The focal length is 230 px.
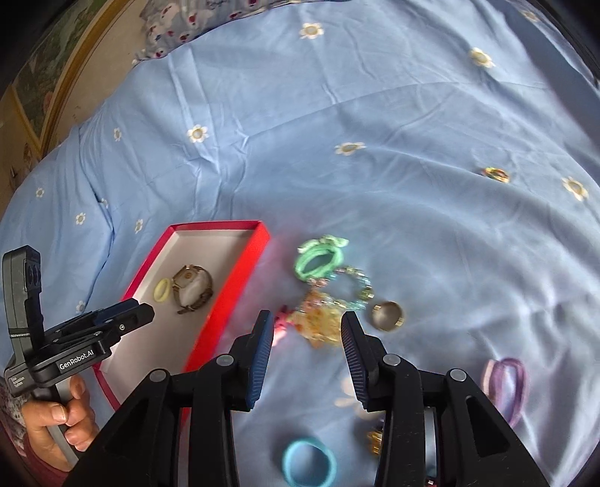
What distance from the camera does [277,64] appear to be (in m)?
0.34

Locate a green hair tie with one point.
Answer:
(318, 259)

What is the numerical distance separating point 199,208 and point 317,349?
15.39 inches

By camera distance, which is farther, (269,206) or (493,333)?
(269,206)

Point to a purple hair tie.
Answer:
(506, 382)

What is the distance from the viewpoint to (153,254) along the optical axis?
32.5cm

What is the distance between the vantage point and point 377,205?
0.21 metres

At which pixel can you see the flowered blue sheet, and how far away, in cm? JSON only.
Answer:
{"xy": [375, 112], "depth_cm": 30.8}

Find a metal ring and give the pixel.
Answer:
(388,315)

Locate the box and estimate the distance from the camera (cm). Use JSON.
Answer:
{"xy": [239, 277], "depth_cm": 23.0}

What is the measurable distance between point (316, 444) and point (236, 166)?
0.46m

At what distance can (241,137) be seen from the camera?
40.6 cm

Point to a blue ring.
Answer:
[308,462]

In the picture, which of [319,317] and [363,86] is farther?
[363,86]

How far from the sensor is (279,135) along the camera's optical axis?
1.262 ft

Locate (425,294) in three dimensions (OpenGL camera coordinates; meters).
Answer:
(0.090, -0.028, -0.154)

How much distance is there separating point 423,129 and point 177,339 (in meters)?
0.43

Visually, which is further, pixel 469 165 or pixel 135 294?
pixel 135 294

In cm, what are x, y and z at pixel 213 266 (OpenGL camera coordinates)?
(-11.6, -1.2, -27.7)

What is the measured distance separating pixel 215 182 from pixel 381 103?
35.5 cm

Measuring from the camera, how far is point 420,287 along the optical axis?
0.16m

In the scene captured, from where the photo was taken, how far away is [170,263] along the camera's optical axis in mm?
325

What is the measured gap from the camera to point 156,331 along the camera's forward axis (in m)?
0.25
